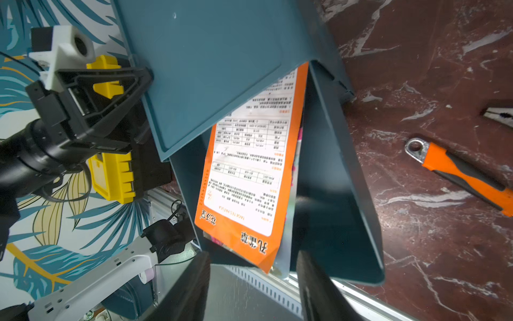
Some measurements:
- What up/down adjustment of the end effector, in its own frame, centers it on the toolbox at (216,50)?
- Up: 9.5 cm.
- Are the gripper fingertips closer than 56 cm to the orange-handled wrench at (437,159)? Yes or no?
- Yes.
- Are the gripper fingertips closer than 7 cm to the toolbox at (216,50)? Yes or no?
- No.
